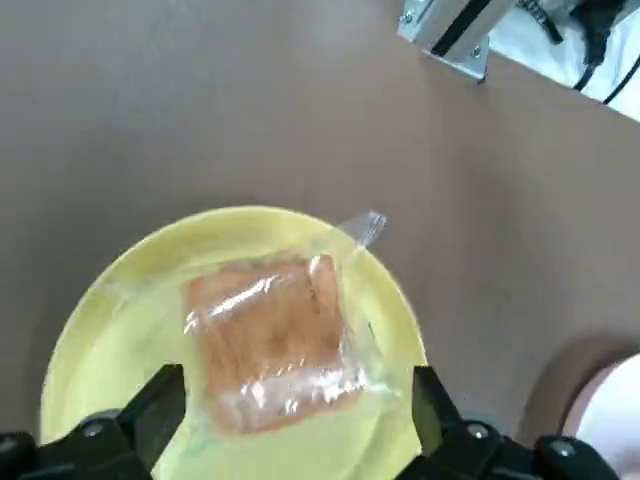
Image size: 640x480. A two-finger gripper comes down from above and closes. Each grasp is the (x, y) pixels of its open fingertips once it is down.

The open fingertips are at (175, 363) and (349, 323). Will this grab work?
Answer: Yes

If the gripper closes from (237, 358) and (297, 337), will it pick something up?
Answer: No

